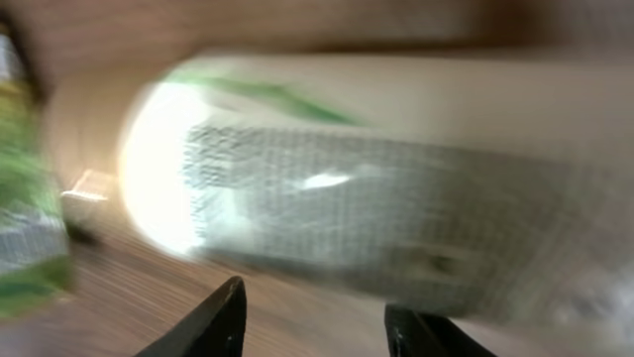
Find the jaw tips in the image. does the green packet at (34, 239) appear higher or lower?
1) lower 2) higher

2) higher

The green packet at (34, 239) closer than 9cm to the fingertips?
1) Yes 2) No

2) No

